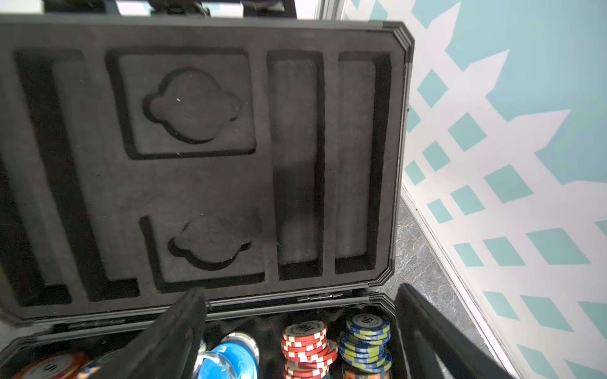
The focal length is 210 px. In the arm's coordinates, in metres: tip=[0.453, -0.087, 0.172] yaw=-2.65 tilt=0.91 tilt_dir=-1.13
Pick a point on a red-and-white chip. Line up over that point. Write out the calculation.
Red-and-white chip: pixel (303, 327)
Going straight down, the gripper lands at: (291, 298)
Gap right in the picture ≈ 0.013 m
Gap up in the picture ≈ -0.023 m
Picture right, in the arm's axes = (cos(yaw), sin(yaw)) = (cos(-2.65), sin(-2.65)) = (-0.882, -0.472)
Picture up, in the arm's axes = (-sin(yaw), cos(yaw)) = (0.472, -0.882)
Move = gap right × picture right + gap up × picture up = 0.013 × (-0.882, -0.472) + (-0.023) × (0.472, -0.882) = (-0.022, 0.014) m
Goal = tip + move = (0.453, -0.087) + (-0.022, 0.014) = (0.431, -0.073) m
Length of the move = √((-0.022)² + 0.014²) = 0.026 m
Lined up before moving (within 0.02 m)? 0.026 ≥ 0.02, so no
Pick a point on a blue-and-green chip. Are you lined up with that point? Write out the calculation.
Blue-and-green chip: pixel (368, 320)
Going straight down, the gripper lands at: (291, 298)
Gap right in the picture ≈ 0.074 m
Gap up in the picture ≈ -0.018 m
Picture right, in the arm's axes = (cos(yaw), sin(yaw)) = (cos(-2.65), sin(-2.65)) = (-0.882, -0.472)
Picture up, in the arm's axes = (-sin(yaw), cos(yaw)) = (0.472, -0.882)
Move = gap right × picture right + gap up × picture up = 0.074 × (-0.882, -0.472) + (-0.018) × (0.472, -0.882) = (-0.074, -0.019) m
Goal = tip + move = (0.453, -0.087) + (-0.074, -0.019) = (0.379, -0.106) m
Length of the move = √((-0.074)² + (-0.019)²) = 0.076 m
Lined up (within 0.02 m)? 0.076 ≥ 0.02, so no
